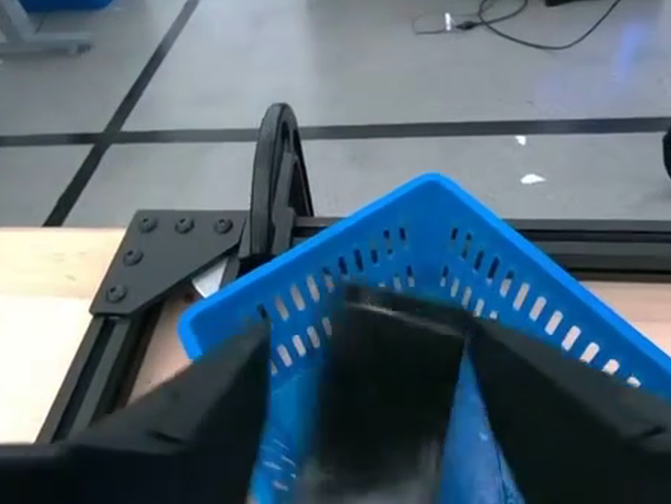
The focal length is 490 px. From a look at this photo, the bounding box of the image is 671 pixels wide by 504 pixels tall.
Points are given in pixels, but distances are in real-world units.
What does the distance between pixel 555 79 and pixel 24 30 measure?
2.396 m

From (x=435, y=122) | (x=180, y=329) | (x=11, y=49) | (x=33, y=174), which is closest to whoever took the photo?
(x=180, y=329)

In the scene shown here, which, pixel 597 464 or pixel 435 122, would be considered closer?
pixel 597 464

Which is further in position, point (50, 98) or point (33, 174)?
point (50, 98)

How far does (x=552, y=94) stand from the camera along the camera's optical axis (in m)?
1.586

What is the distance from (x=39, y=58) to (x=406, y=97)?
5.982ft

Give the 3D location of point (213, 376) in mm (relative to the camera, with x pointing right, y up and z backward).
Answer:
(-19, -19, -76)

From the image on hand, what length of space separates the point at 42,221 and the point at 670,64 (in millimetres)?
2119

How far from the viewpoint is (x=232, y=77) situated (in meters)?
1.938

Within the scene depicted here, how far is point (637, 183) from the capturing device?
1.309 metres

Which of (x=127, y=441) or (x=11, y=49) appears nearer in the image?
(x=127, y=441)

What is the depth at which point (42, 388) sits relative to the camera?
0.710 ft

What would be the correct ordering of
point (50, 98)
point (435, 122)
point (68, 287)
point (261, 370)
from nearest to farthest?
point (261, 370) < point (68, 287) < point (435, 122) < point (50, 98)

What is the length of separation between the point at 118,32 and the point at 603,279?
2.658 meters

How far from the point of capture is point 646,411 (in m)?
0.064

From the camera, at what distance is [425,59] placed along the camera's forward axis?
71.40 inches

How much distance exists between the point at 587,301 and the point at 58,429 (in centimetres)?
19.5

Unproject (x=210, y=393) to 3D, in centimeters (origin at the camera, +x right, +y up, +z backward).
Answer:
(-1.8, -2.1, -7.1)

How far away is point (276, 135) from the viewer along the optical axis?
0.773 ft

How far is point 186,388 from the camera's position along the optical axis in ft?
0.236

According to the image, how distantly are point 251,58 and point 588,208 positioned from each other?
142.5cm

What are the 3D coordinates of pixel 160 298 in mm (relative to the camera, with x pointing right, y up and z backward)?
(-77, -20, -214)

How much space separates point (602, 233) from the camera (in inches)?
8.32
